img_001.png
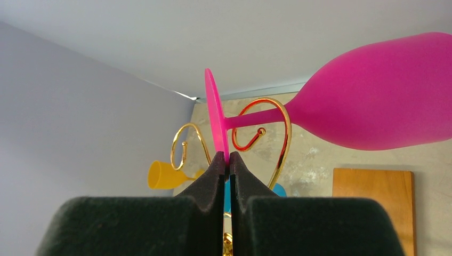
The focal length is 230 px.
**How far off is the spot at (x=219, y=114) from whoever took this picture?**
About 6.0 inches.

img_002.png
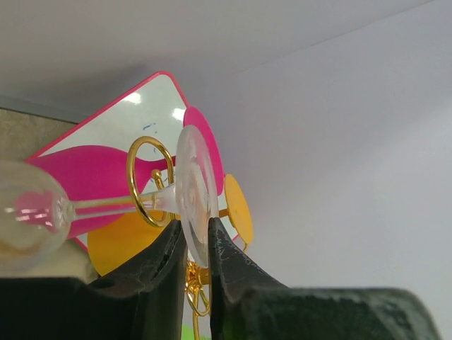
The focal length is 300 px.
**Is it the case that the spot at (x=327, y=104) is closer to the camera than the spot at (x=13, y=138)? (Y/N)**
N.

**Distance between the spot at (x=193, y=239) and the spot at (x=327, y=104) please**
About 24.3 inches.

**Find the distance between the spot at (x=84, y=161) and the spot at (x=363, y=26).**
About 25.2 inches.

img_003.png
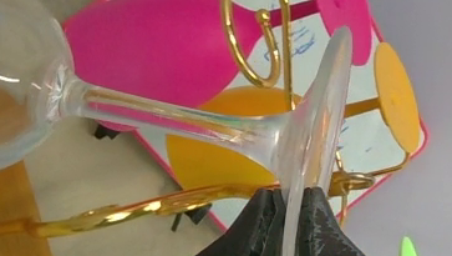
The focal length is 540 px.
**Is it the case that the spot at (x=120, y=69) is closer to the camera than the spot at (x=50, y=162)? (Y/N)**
Y.

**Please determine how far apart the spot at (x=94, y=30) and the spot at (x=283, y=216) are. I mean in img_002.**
About 20.9 inches.

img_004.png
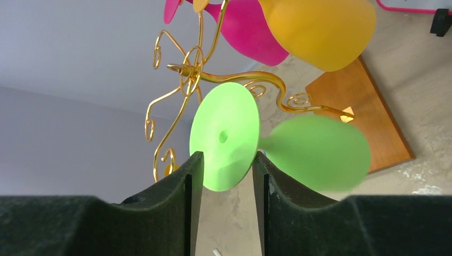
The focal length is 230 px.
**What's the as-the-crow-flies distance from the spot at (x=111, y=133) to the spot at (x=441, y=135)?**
About 36.7 inches.

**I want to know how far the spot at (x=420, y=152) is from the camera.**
About 13.0 inches.

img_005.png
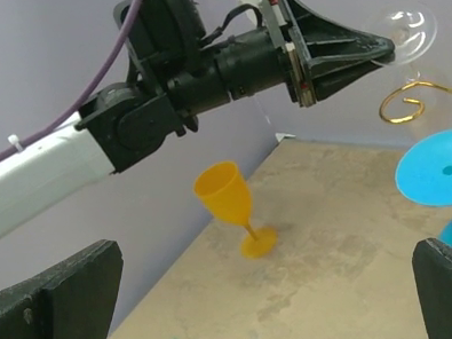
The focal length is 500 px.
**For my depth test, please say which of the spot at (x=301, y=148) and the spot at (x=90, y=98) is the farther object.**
The spot at (x=301, y=148).

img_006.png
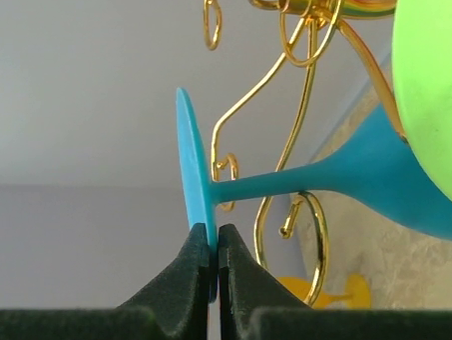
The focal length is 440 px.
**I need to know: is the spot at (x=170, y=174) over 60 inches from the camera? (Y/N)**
N.

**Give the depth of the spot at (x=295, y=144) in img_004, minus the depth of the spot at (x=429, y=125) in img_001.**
2.5 inches.

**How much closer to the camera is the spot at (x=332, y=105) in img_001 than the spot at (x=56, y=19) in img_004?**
16.0 inches.

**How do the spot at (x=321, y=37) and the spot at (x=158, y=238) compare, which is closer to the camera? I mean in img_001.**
The spot at (x=158, y=238).

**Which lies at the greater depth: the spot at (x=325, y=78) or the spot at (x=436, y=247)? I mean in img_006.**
The spot at (x=325, y=78).

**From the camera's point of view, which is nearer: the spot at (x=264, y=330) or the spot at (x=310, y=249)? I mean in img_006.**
The spot at (x=264, y=330).

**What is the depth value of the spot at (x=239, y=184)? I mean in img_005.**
About 32.2 inches.

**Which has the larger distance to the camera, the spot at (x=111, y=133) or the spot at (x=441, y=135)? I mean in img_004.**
The spot at (x=111, y=133).

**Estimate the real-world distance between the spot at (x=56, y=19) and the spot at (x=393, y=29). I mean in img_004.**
About 28.1 inches.

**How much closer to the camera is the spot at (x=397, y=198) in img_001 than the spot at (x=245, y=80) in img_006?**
13.3 inches.

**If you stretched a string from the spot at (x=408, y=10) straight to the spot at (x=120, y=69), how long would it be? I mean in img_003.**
About 20.0 inches.

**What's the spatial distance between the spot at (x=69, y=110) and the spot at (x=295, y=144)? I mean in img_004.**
About 35.6 inches.

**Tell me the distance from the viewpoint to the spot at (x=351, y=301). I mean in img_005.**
About 27.6 inches.

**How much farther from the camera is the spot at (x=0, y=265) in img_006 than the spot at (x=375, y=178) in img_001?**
15.7 inches.

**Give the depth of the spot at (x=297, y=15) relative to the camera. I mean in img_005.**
About 18.4 inches.

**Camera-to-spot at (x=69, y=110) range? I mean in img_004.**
About 32.5 inches.

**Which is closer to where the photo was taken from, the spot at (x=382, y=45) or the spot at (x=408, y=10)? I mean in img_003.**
The spot at (x=382, y=45).

